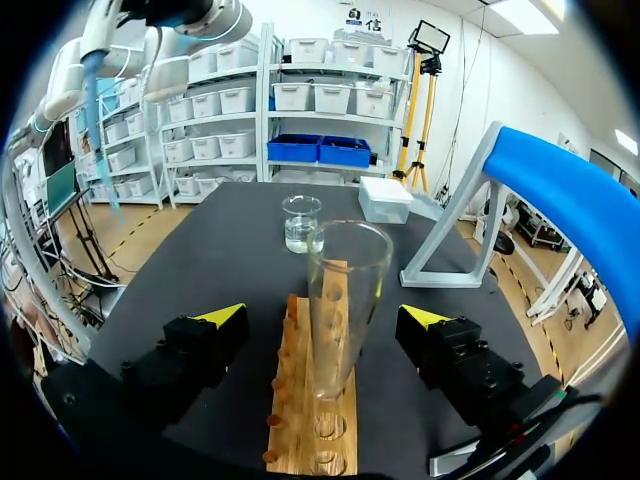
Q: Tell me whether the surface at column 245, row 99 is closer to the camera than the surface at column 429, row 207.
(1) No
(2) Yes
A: (1)
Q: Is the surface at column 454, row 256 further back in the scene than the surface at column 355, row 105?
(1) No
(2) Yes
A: (1)
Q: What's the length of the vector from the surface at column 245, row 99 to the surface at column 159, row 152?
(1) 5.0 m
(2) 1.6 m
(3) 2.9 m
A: (2)
